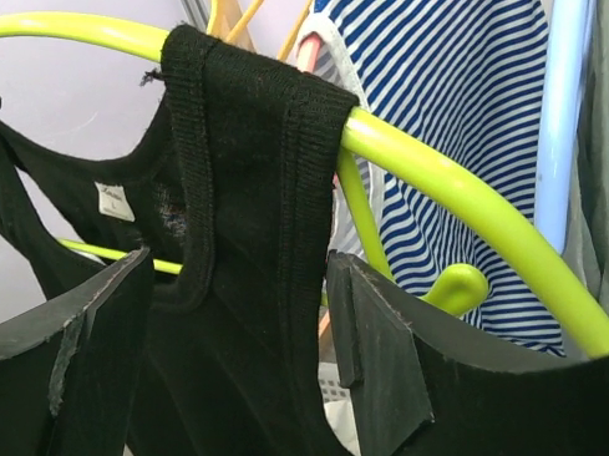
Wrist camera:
### Looking at a transparency of this image from the side where it reads correctly, is the small white label @ (113, 203) to the left or right?
Left

### Taking x to grow rightward, would the offset dx = x_object - x_centre for the striped cloth @ (435, 38) be negative or positive?
Positive

